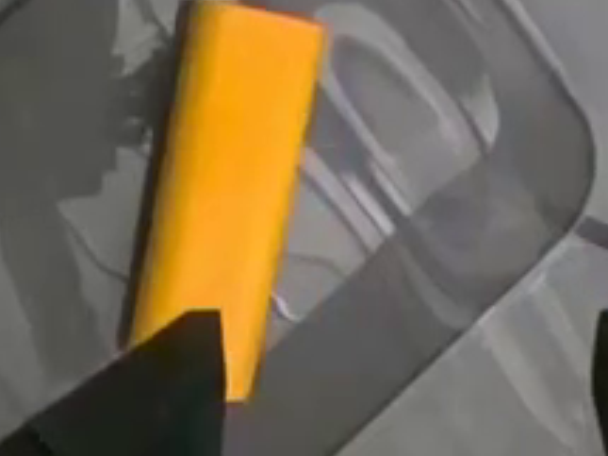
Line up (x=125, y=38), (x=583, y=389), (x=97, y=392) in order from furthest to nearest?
1. (x=583, y=389)
2. (x=125, y=38)
3. (x=97, y=392)

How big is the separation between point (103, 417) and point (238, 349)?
0.107 meters

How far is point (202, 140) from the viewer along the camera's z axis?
0.562ft

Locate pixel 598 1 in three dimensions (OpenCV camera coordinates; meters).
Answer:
(0.068, -0.052, 0.208)

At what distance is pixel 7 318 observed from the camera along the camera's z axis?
0.187 meters

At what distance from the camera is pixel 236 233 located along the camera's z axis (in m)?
0.177

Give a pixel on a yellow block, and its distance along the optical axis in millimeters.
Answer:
(221,185), 174 millimeters

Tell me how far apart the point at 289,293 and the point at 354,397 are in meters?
0.031

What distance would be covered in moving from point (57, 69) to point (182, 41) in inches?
0.99

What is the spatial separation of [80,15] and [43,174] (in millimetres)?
32

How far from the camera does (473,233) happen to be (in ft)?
0.699

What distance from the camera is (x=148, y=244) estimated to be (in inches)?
7.13

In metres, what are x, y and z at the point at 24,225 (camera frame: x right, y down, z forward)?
(-0.056, -0.001, 0.184)

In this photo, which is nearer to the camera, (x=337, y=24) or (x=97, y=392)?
(x=97, y=392)

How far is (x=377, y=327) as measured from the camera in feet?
0.695

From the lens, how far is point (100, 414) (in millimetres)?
78

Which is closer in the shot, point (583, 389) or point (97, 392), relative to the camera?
point (97, 392)

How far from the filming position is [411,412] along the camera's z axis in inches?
8.63
